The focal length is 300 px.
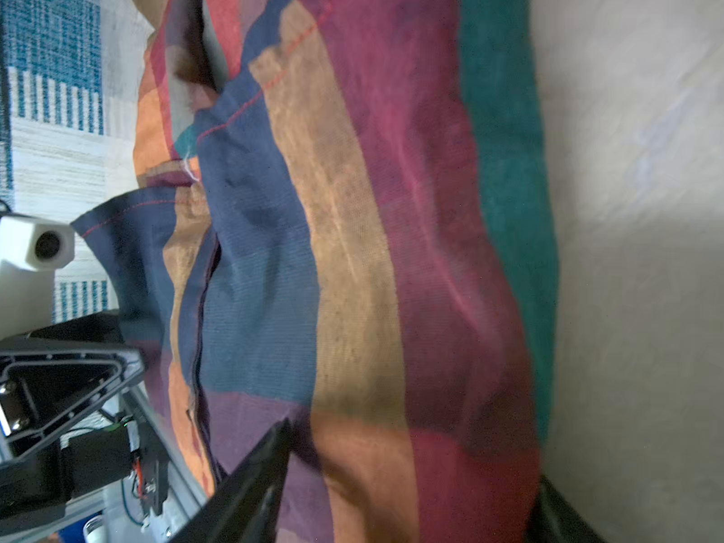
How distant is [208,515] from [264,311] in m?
0.055

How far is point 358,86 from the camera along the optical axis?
69 mm

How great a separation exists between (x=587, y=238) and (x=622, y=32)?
43 mm

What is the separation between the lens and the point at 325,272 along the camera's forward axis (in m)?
0.088

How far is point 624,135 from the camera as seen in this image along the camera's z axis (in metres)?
0.064

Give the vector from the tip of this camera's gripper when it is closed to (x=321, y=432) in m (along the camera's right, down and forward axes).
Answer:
(-0.019, -0.003, 0.002)

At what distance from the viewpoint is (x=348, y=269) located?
8.2 cm

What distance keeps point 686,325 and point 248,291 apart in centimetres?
12.1

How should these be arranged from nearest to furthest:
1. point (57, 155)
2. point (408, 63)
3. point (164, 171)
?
point (408, 63), point (164, 171), point (57, 155)

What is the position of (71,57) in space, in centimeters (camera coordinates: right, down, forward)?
(-50.3, -34.9, 56.8)

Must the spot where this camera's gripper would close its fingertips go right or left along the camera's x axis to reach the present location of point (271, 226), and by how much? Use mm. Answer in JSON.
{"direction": "left", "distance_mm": 35}

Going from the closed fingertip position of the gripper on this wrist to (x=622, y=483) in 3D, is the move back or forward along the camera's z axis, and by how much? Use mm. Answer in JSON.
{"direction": "back", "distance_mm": 25}

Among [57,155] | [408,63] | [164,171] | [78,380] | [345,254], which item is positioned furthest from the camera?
[57,155]

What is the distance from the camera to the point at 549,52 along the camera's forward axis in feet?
0.222

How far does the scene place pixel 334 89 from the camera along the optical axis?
0.075m

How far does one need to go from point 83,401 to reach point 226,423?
14.0 centimetres

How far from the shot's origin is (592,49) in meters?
0.065

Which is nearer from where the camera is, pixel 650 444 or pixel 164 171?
pixel 650 444

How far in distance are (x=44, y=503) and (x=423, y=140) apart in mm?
480

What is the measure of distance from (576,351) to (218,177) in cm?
12.4

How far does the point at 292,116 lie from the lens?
0.279 ft

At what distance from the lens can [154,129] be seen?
179 millimetres

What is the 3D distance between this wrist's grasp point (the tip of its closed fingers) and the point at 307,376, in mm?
30

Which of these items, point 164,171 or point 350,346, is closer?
point 350,346

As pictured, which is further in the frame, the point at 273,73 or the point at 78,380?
the point at 78,380

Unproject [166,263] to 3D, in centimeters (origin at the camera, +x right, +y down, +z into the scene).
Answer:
(-10.2, -0.4, 17.0)

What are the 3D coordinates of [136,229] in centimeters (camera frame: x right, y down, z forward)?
(-13.2, -2.3, 19.1)
